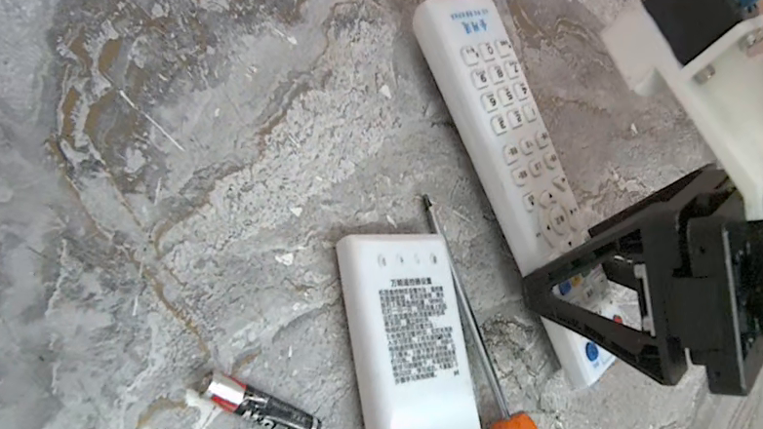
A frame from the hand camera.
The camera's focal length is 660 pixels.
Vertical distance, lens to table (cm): 22.3
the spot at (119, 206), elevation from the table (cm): 0.0
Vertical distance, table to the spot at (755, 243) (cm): 11.4
